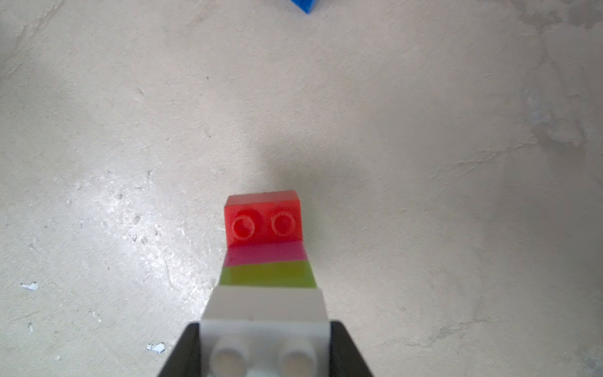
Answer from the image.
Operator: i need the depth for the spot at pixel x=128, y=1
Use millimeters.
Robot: Estimated at 175 mm.
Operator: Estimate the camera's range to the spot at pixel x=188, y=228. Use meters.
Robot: Roughly 0.202 m.
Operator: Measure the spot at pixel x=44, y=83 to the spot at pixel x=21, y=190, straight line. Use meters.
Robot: Close to 0.058 m.
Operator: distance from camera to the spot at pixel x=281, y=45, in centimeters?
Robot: Its depth is about 18.9 cm.
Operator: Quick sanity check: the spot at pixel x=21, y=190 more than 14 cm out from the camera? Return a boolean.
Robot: true
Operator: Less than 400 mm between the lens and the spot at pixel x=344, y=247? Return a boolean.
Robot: true
